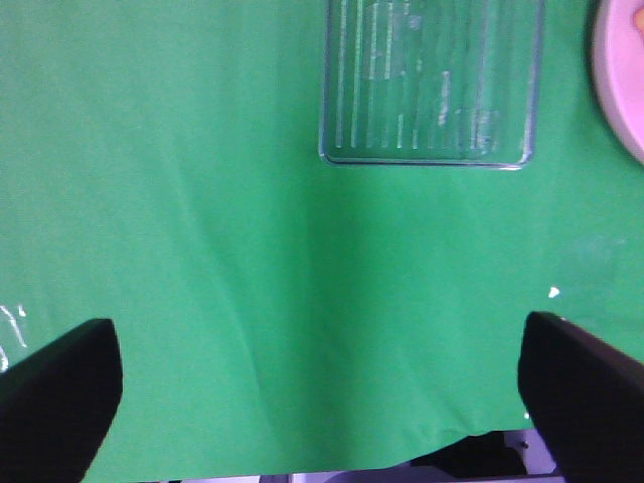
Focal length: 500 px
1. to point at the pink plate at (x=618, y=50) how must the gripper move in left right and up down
8.9 in to the right and 2.3 in up, roughly.
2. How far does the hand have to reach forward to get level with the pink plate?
Still 11.3 in.
